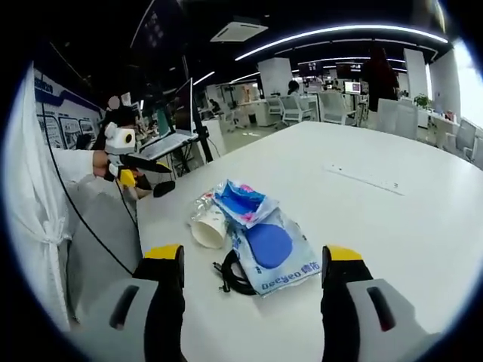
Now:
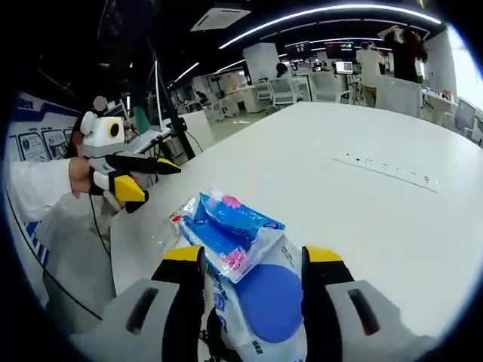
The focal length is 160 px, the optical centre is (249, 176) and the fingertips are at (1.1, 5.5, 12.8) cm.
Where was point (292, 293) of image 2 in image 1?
[282, 242]
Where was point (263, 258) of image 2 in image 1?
[265, 218]
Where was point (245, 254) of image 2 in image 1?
[254, 213]
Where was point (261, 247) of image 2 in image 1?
[264, 210]
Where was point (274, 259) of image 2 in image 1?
[272, 221]
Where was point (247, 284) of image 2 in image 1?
[254, 234]
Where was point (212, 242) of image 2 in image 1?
[234, 208]
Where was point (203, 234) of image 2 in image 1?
[228, 204]
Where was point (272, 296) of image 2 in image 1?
[269, 240]
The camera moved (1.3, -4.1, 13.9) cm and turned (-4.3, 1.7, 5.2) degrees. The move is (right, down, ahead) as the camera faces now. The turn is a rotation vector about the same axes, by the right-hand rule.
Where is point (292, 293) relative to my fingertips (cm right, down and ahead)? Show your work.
In image 1: (282, 242)
Lens distortion: too large to triangulate
Estimated depth ≈ 13.5 cm
Right of the camera ≈ 4.7 cm
Down from the camera ≈ 12.9 cm
From the fingertips = (right, down, depth) − fingertips = (4.7, 12.9, 13.5) − (1.1, 5.5, 12.8) = (3.6, 7.4, 0.7) cm
Is that point where the fingertips would close? no
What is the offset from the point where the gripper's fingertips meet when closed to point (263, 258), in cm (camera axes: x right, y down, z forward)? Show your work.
In image 1: (265, 218)
Lens distortion: too large to triangulate
Estimated depth ≈ 18.9 cm
Right of the camera ≈ 1.8 cm
Down from the camera ≈ 10.7 cm
From the fingertips = (right, down, depth) − fingertips = (1.8, 10.7, 18.9) − (1.1, 5.5, 12.8) = (0.7, 5.2, 6.1) cm
Is that point where the fingertips would close? no
